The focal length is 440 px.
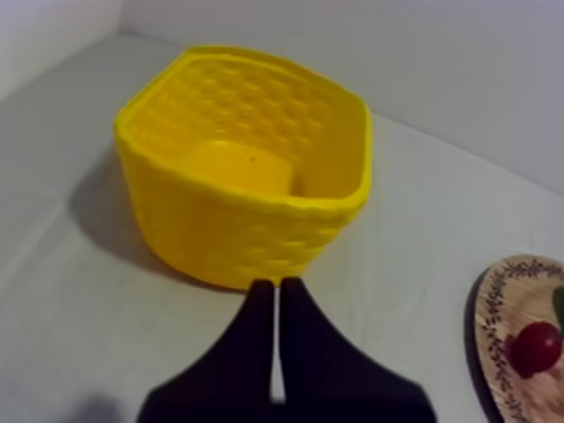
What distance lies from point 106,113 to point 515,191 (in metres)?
0.640

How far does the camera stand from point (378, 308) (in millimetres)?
394

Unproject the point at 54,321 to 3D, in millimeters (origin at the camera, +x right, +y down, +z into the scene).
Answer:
(-173, 84, 292)

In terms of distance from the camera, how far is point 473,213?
56.6 cm

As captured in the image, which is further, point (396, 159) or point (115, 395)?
point (396, 159)

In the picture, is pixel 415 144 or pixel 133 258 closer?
pixel 133 258

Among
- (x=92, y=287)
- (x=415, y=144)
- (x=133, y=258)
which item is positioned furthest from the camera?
(x=415, y=144)

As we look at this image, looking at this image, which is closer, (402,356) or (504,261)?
(402,356)

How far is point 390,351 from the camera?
358mm

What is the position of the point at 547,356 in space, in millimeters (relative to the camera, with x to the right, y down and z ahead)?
(251, 135, 339)

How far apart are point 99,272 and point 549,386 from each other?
1.471 feet

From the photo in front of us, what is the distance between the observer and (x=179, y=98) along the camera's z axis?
415mm

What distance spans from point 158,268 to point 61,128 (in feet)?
0.788

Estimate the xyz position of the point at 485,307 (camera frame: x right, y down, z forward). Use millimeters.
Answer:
(212, 99, 410)

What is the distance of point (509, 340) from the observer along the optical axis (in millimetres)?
388

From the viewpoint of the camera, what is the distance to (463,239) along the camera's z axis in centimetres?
51.3

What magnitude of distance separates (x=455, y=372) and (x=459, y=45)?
0.485 metres

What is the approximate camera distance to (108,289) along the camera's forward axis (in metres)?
0.331

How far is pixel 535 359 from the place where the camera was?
34.3cm

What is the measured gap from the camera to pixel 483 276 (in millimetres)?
469

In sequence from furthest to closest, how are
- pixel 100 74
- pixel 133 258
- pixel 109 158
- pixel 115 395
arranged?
1. pixel 100 74
2. pixel 109 158
3. pixel 133 258
4. pixel 115 395

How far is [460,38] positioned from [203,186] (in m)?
0.522

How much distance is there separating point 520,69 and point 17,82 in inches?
29.45
